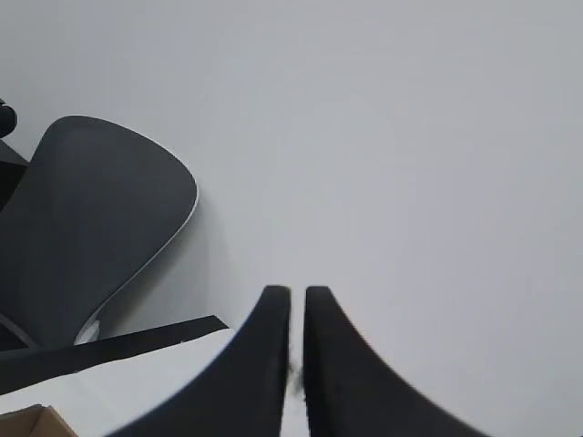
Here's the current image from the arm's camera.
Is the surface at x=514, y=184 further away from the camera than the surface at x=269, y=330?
yes
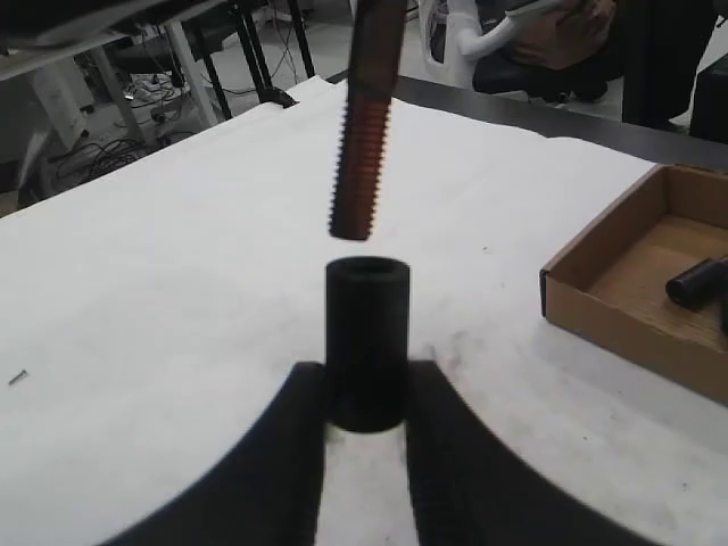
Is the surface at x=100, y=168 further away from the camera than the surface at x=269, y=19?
no
